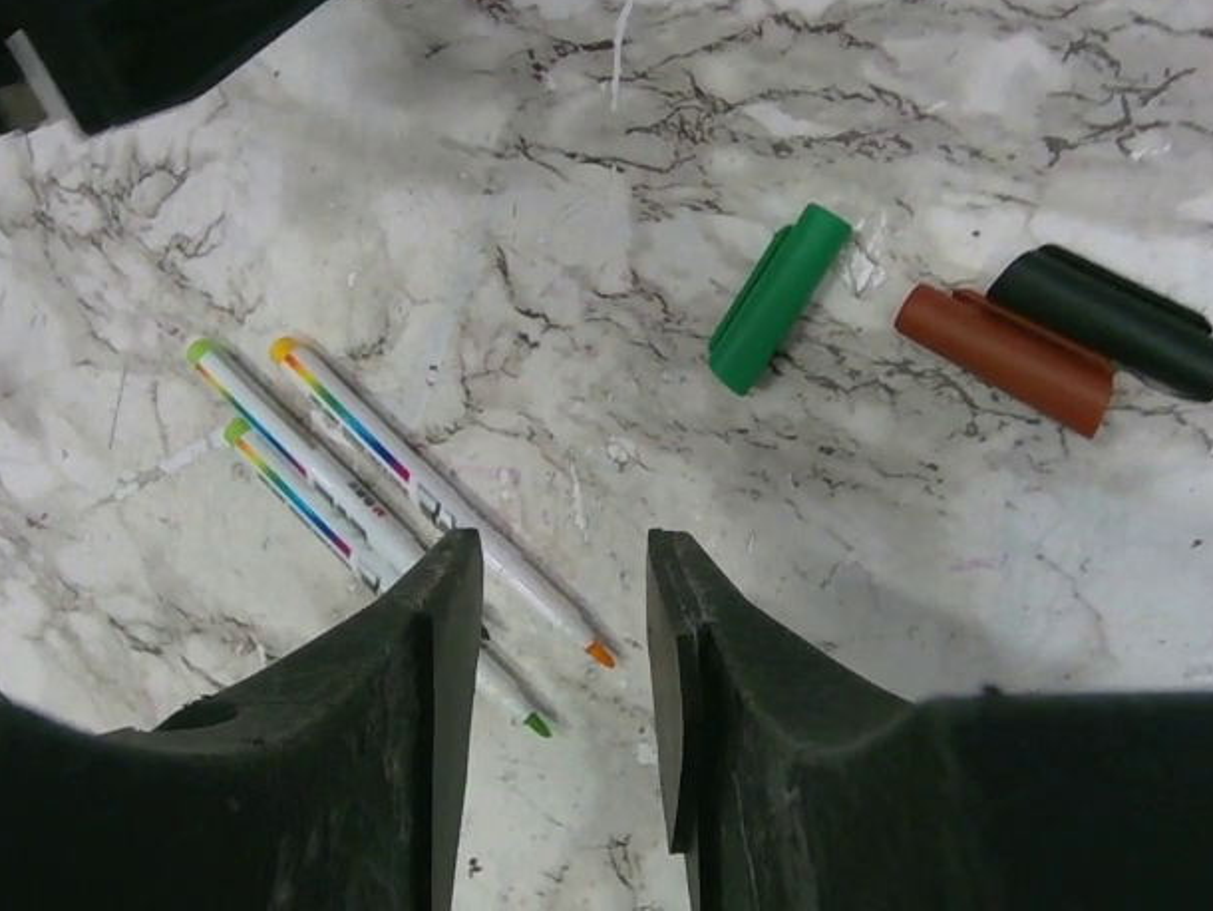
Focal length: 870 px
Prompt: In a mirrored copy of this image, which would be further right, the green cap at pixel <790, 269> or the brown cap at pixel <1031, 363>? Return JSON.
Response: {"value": "the green cap"}

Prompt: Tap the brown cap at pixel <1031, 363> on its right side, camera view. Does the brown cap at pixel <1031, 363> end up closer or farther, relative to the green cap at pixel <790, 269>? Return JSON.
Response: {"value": "closer"}

